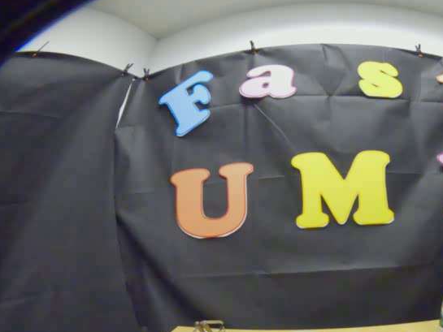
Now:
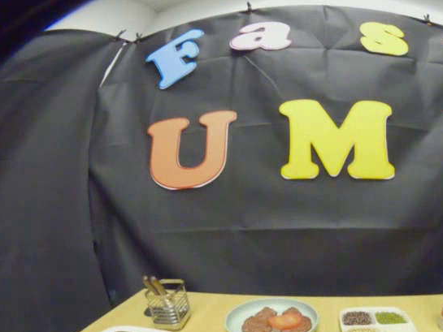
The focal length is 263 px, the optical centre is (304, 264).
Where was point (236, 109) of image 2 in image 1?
[252, 162]
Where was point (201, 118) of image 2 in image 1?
[221, 169]
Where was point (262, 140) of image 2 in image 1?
[278, 191]
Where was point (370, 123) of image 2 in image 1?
[371, 173]
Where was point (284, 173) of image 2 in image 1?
[299, 223]
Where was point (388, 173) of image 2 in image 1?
[389, 218]
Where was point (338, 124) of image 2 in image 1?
[343, 175]
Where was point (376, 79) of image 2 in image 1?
[375, 127]
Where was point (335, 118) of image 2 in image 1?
[340, 170]
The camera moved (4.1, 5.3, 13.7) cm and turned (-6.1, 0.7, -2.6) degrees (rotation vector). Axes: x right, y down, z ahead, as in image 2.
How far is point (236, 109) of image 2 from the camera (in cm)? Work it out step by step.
In image 1: (252, 162)
Lens distortion: too large to triangulate
Depth by eye: about 68.2 cm
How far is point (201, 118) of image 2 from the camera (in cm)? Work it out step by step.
In image 1: (221, 169)
Lens distortion: too large to triangulate
Depth by eye: about 68.1 cm
